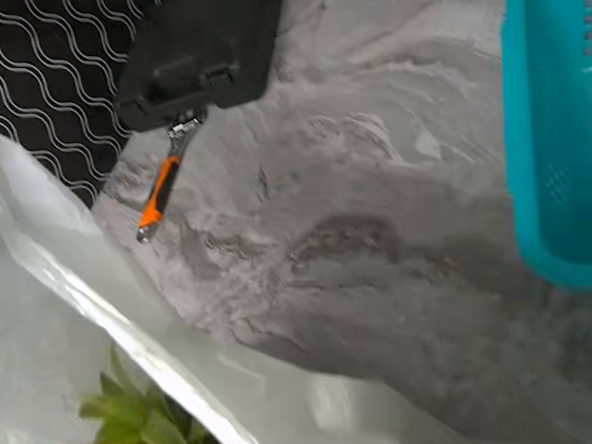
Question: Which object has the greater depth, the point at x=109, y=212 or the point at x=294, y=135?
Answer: point at x=109, y=212

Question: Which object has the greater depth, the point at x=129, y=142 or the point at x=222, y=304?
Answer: point at x=129, y=142

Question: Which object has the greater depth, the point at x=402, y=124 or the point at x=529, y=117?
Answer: point at x=402, y=124

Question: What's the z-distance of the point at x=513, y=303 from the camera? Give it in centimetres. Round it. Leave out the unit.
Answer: 40

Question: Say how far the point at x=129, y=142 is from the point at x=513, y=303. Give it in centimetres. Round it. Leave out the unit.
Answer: 59

